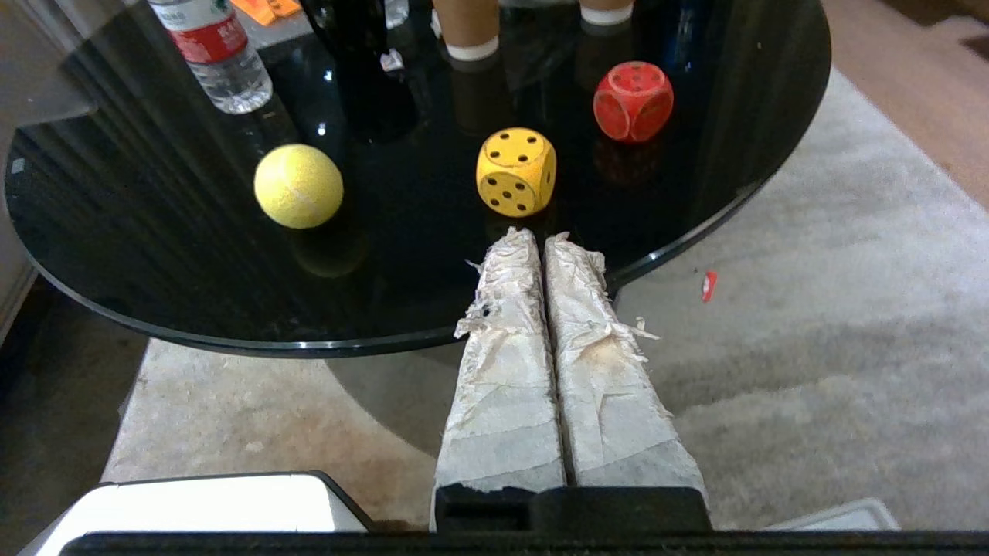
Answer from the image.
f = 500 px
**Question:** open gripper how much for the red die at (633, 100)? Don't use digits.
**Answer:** Seven centimetres.

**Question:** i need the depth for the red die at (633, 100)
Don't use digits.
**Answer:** Thirty-nine centimetres.

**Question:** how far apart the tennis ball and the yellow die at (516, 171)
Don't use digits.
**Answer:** Sixteen centimetres.

